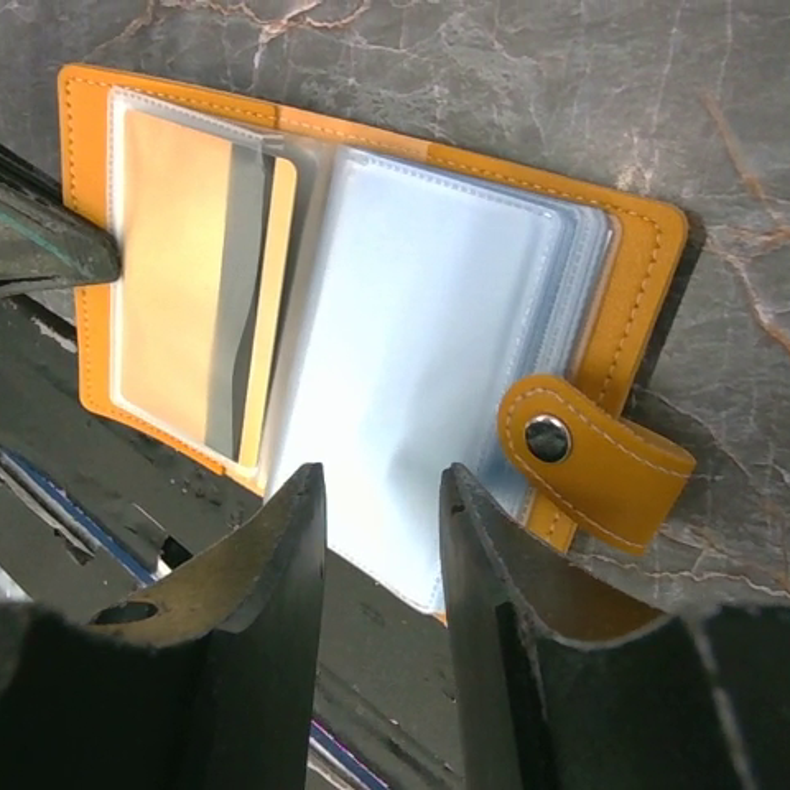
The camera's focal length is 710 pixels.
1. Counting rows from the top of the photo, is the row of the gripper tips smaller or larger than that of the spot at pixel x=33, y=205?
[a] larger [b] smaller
a
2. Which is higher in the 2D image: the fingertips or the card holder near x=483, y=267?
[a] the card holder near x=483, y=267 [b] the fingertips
a
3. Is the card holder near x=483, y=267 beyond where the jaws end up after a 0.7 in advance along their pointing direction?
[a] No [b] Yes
b
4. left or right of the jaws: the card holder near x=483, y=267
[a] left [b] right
b
